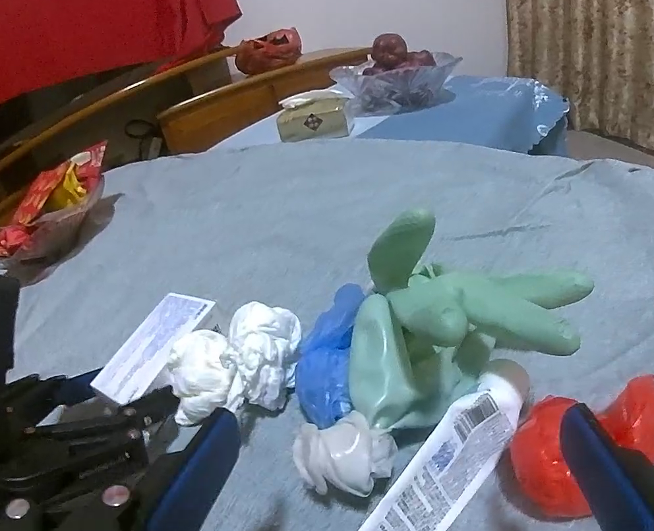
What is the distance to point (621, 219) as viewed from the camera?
28.9 cm

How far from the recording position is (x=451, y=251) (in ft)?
1.027

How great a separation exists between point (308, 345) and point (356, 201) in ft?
0.785

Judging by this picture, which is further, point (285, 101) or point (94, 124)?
point (94, 124)

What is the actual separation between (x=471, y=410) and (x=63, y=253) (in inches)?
25.43

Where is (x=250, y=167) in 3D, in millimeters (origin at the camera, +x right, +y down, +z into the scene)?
(-119, -150, 601)

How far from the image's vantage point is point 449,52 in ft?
6.495

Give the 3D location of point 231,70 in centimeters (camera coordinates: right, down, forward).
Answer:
(-44.3, -83.8, 158.4)

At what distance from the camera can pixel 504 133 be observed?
1.915ft

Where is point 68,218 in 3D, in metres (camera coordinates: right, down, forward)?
(-0.394, -0.076, 0.517)

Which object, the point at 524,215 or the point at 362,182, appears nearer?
the point at 524,215

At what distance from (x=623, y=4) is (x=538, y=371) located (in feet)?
7.143

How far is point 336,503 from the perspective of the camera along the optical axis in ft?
0.563

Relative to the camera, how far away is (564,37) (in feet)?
5.588

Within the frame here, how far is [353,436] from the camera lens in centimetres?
15.1

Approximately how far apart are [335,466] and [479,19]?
251.3 cm

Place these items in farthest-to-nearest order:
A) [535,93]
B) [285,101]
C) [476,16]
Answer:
[476,16] → [535,93] → [285,101]

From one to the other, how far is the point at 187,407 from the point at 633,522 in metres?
0.224

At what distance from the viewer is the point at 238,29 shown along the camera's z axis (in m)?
1.506

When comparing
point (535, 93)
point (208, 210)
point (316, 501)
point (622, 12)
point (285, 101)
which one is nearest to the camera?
point (316, 501)

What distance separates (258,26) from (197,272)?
5.138ft

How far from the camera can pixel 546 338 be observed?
0.144m

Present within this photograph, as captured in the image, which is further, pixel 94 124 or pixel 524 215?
pixel 94 124
